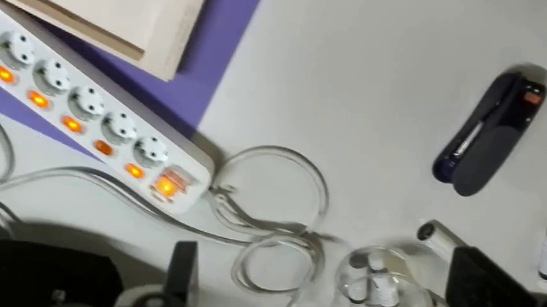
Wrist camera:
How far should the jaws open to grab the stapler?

Approximately 57 millimeters.

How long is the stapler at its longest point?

Approximately 147 millimeters.

